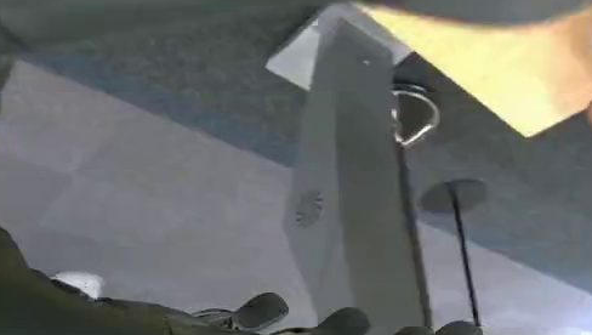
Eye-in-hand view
What's the distance to the surface at <108, 177> from the camera position?
=> 203 cm
Tell me the distance from the viewpoint to the surface at <340, 86>.
=> 128 cm
What's the camera depth reading for the surface at <242, 135>?
=> 183 cm
What distance separates the surface at <340, 23> from the surface at <343, 155>?
=> 38 cm
Which is farther from the spot the photo was taken from, the surface at <343, 155> or the surface at <300, 23>?
=> the surface at <300, 23>
In three-dimensional space, how far apart are the surface at <242, 135> and the surface at <300, 23>?
=> 53 cm
Estimate, in the real 3D scene, the distance from the surface at <108, 177> to the surface at <340, 86>.
=> 113 cm
please estimate depth for the surface at <340, 23>
=> 137 cm
